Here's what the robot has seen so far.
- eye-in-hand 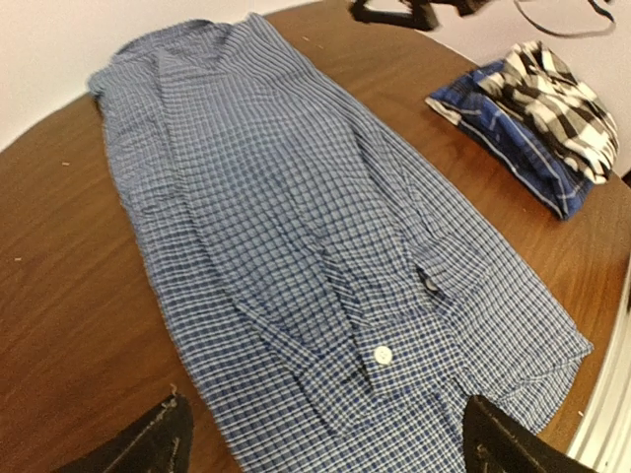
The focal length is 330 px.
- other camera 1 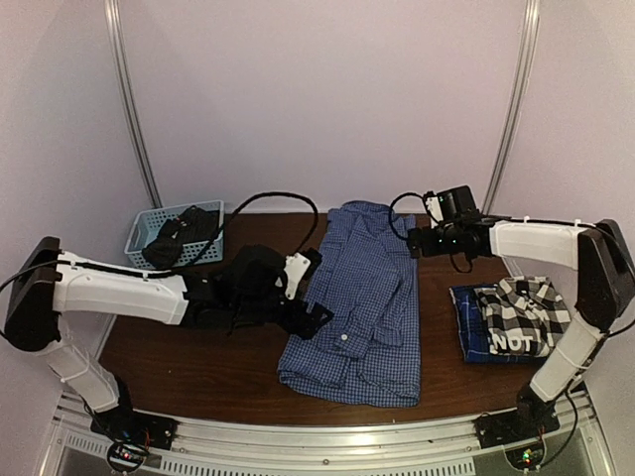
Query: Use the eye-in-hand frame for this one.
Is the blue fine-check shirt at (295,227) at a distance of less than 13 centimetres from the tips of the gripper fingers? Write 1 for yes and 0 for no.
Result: 0
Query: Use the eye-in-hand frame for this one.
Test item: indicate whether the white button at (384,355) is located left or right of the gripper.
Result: right
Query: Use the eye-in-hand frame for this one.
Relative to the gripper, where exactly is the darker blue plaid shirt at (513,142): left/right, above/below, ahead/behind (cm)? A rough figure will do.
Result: 22 to the right; 6 up; 29 forward
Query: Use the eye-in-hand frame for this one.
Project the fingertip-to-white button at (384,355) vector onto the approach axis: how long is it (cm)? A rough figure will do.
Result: 10
